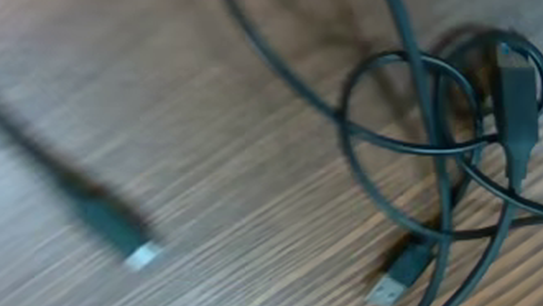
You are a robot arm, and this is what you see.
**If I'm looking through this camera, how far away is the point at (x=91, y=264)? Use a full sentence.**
Seen from the camera, the point at (x=91, y=264) lies at a depth of 19.8cm.

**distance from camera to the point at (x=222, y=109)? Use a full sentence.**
The distance from the camera to the point at (x=222, y=109) is 18.1cm.

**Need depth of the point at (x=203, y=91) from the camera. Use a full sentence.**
The point at (x=203, y=91) lies at roughly 17.8cm from the camera.

